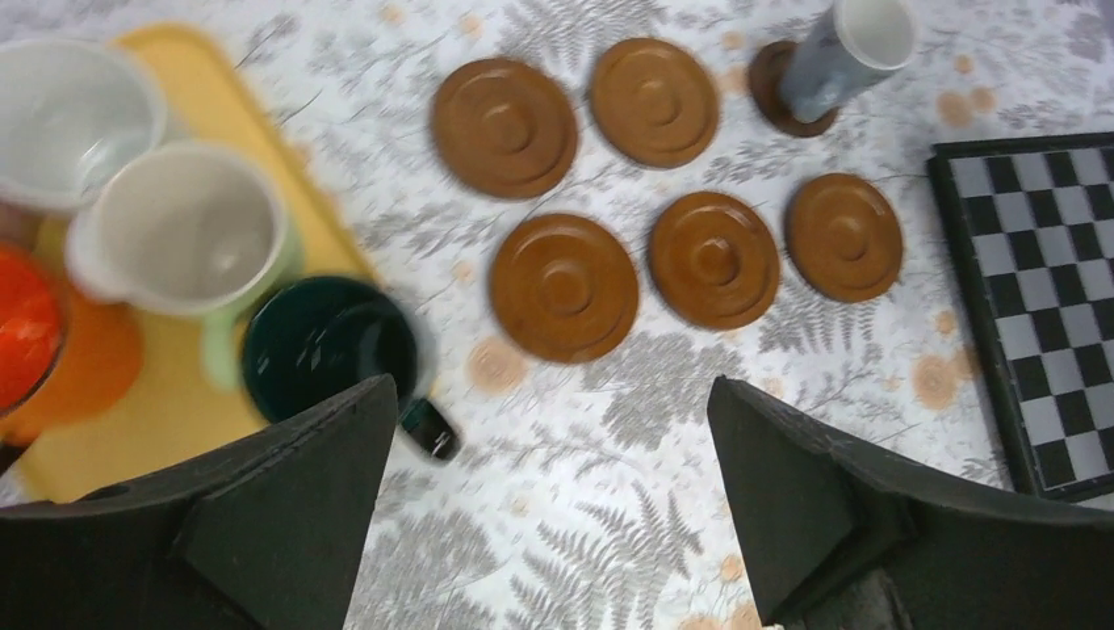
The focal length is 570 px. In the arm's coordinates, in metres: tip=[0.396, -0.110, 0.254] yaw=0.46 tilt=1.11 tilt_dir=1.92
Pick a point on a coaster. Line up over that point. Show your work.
Coaster: pixel (656, 97)
Going straight down, the gripper lands at: (472, 427)
Offset right in the image ≈ 0.133 m
Offset up in the image ≈ 0.259 m
Image right, in the arm's axes = (cos(yaw), sin(yaw)) = (cos(0.46), sin(0.46)) = (0.896, 0.444)
Image up, in the arm's axes = (-sin(yaw), cos(yaw)) = (-0.444, 0.896)
Move = offset right × image right + offset up × image up = 0.133 × (0.896, 0.444) + 0.259 × (-0.444, 0.896) = (0.004, 0.291) m
Goal = tip + move = (0.396, -0.110) + (0.004, 0.291) = (0.400, 0.181) m
Distance to move = √(0.004² + 0.291²) = 0.291 m
Lined up before the move (within 0.02 m)? 0.291 ≥ 0.02, so no
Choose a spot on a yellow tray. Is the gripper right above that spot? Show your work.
Yellow tray: pixel (175, 419)
Going straight down, the gripper lands at: (472, 427)
Offset right in the image ≈ -0.178 m
Offset up in the image ≈ 0.001 m
Image right, in the arm's axes = (cos(yaw), sin(yaw)) = (cos(0.46), sin(0.46)) = (0.896, 0.444)
Image up, in the arm's axes = (-sin(yaw), cos(yaw)) = (-0.444, 0.896)
Move = offset right × image right + offset up × image up = -0.178 × (0.896, 0.444) + 0.001 × (-0.444, 0.896) = (-0.160, -0.078) m
Goal = tip + move = (0.396, -0.110) + (-0.160, -0.078) = (0.236, -0.188) m
Distance to move = √((-0.160)² + (-0.078)²) = 0.178 m
Lined up (within 0.02 m)? 0.178 ≥ 0.02, so no
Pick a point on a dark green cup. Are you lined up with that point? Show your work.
Dark green cup: pixel (334, 335)
Going straight down, the gripper lands at: (472, 427)
Offset right in the image ≈ -0.090 m
Offset up in the image ≈ 0.053 m
Image right, in the arm's axes = (cos(yaw), sin(yaw)) = (cos(0.46), sin(0.46)) = (0.896, 0.444)
Image up, in the arm's axes = (-sin(yaw), cos(yaw)) = (-0.444, 0.896)
Move = offset right × image right + offset up × image up = -0.090 × (0.896, 0.444) + 0.053 × (-0.444, 0.896) = (-0.104, 0.008) m
Goal = tip + move = (0.396, -0.110) + (-0.104, 0.008) = (0.292, -0.102) m
Distance to move = √((-0.104)² + 0.008²) = 0.104 m
Lined up (within 0.02 m)? 0.104 ≥ 0.02, so no
